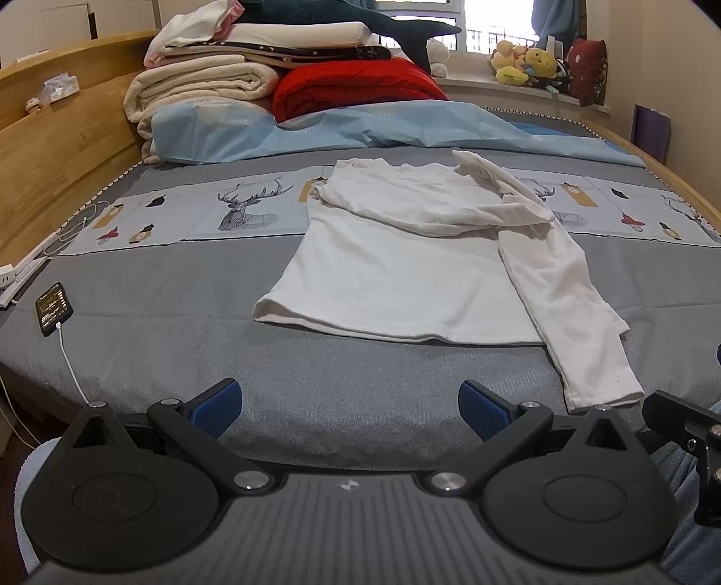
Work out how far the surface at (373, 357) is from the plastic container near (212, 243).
This image doesn't seem to have a plastic container in it.
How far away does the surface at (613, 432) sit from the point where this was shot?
6.8 cm or so.
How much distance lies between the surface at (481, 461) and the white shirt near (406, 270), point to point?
Straight line: 39.6 cm.
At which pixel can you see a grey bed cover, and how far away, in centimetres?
(180, 342), 39.1 cm
